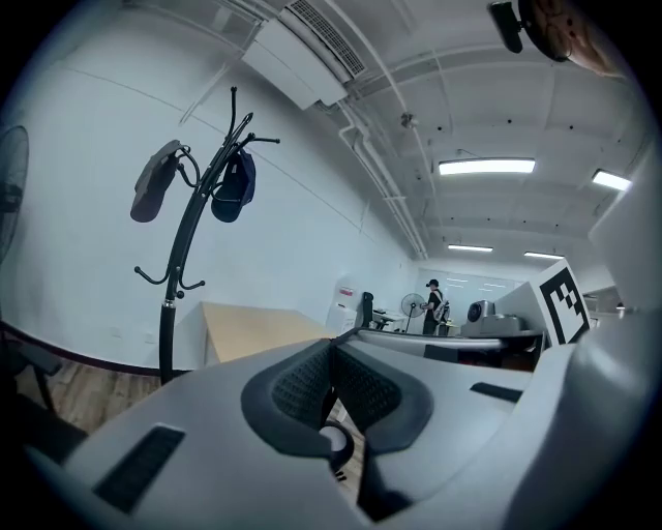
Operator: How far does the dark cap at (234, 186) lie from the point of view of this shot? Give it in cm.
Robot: 50.7 cm
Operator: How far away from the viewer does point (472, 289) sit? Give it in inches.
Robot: 140.9 in
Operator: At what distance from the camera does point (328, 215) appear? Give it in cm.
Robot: 200.7 cm
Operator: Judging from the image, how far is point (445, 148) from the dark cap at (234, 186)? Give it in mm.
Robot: 2974 mm
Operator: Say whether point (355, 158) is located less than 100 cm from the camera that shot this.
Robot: no
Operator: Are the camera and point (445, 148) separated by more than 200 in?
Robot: no
